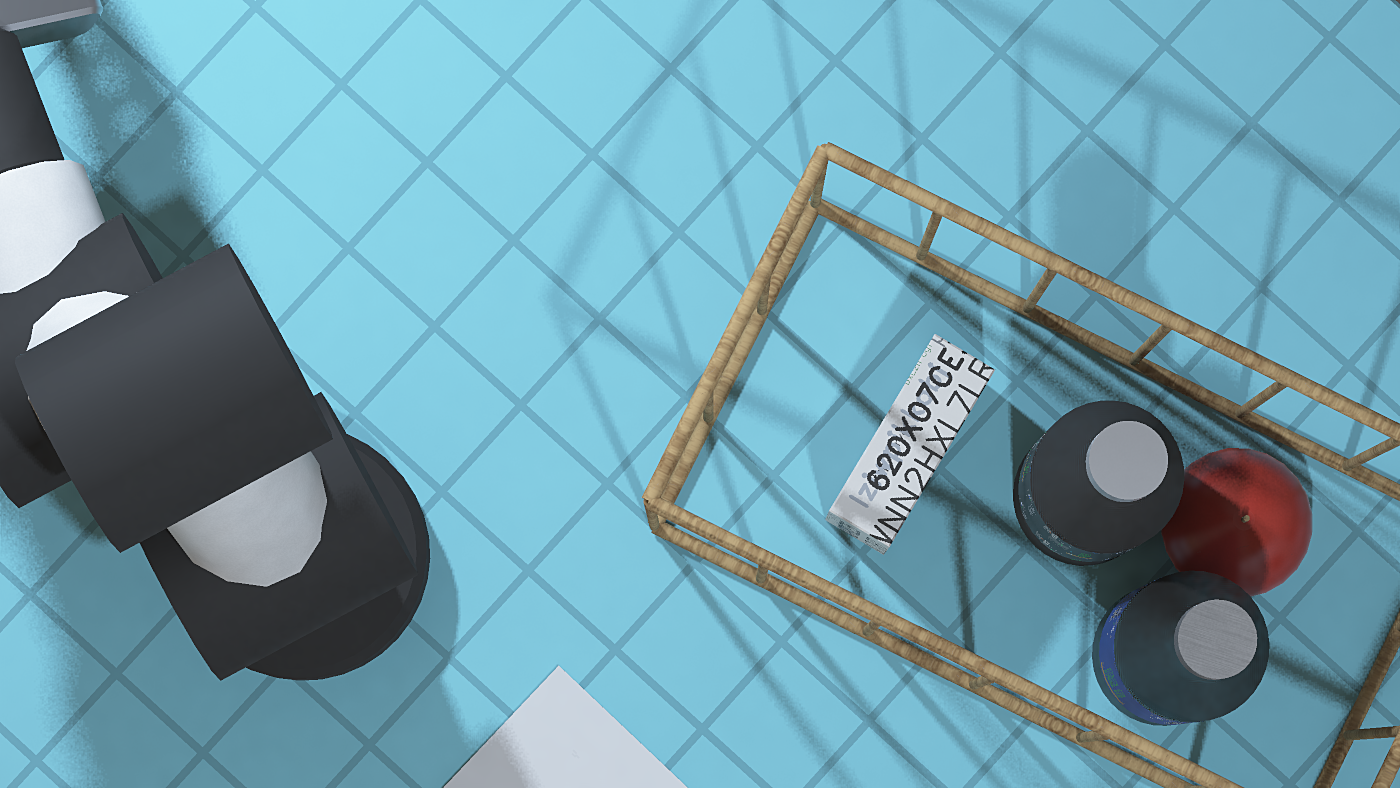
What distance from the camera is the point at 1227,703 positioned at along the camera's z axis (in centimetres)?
196.2

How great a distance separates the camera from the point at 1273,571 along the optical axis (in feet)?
6.783

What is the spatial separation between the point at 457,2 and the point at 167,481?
0.409 m

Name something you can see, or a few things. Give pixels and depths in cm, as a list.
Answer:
- box (909, 444): 204.8 cm

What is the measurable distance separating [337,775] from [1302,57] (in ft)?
1.685

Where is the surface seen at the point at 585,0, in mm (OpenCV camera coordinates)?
(-49, -169, 2135)

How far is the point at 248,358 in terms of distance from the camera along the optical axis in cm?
178.1

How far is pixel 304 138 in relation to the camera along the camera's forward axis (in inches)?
83.90

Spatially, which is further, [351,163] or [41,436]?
[351,163]

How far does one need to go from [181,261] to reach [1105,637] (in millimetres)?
426

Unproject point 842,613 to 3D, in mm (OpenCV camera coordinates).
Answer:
(60, 93, 2108)

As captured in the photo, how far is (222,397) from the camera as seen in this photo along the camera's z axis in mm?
1781

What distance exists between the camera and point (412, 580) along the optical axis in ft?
6.828

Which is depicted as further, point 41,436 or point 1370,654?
point 1370,654

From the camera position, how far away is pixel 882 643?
2.106 m

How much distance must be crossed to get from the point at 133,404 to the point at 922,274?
460 millimetres

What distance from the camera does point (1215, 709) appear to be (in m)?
1.963

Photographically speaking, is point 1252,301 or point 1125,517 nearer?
point 1125,517
